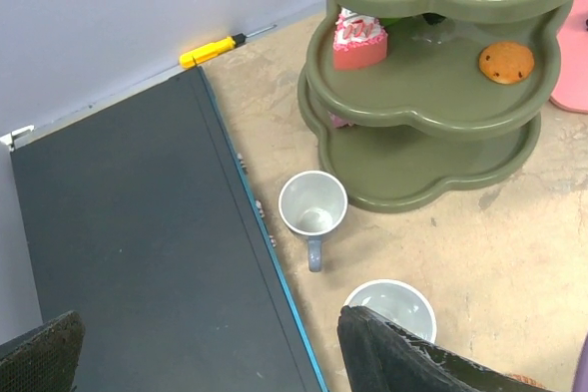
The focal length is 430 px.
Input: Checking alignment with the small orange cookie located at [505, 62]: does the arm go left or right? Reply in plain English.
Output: Right, judging by the image.
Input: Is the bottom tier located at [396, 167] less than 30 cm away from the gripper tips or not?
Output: No.
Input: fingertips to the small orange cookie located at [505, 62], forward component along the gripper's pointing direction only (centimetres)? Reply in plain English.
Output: Approximately 28.4 cm.
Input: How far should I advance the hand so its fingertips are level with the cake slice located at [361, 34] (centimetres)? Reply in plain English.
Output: Roughly 30.9 cm.
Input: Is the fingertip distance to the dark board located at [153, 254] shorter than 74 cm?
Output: Yes.
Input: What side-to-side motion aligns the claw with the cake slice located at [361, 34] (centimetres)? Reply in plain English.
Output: About 11.6 cm right, I think.
